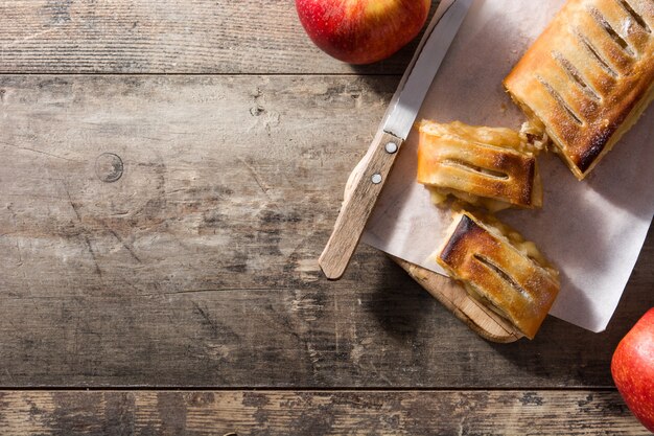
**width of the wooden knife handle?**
0.8in

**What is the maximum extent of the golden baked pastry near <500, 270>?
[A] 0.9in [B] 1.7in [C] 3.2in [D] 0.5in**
[C] 3.2in

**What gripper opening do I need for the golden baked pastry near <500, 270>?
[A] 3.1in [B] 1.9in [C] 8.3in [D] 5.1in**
[B] 1.9in

